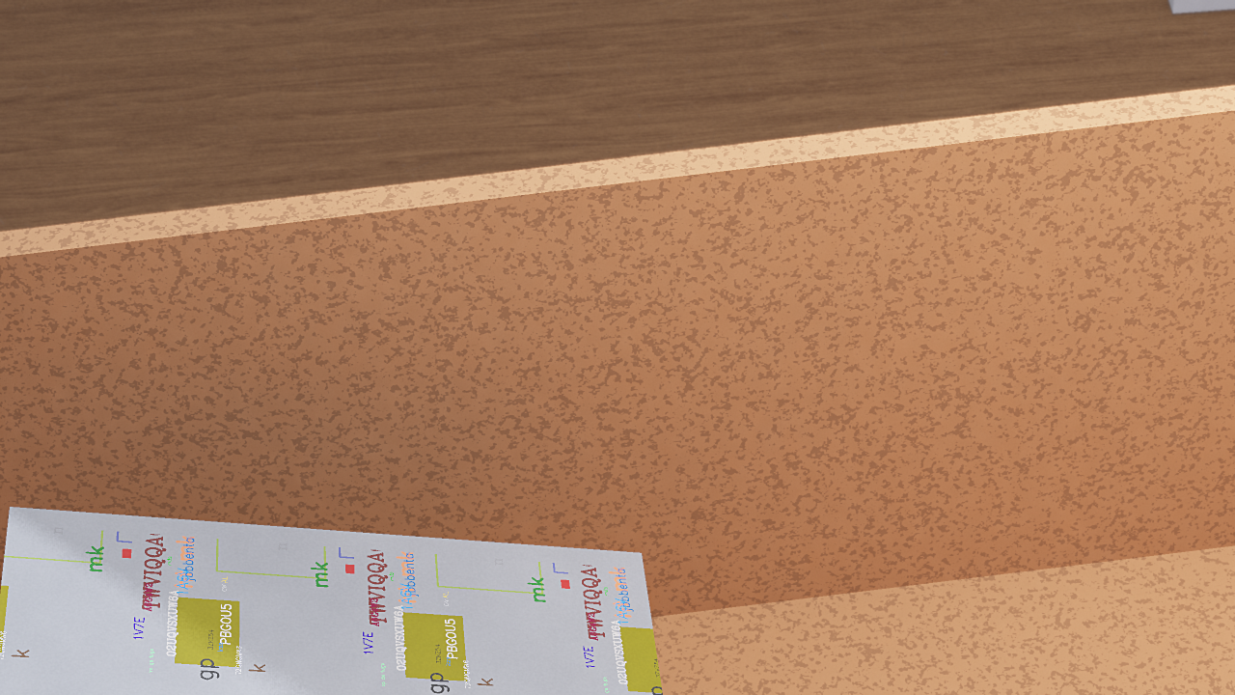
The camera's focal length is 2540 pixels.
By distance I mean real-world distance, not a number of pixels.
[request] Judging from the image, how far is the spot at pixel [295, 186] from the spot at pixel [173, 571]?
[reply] approximately 1.94 m
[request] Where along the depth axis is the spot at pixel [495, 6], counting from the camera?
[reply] approximately 2.79 m
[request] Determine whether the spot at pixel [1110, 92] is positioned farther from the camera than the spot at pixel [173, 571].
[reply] yep
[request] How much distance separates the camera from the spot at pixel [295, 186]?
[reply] approximately 2.56 m
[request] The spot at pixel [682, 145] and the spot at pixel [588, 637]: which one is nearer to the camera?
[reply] the spot at pixel [588, 637]
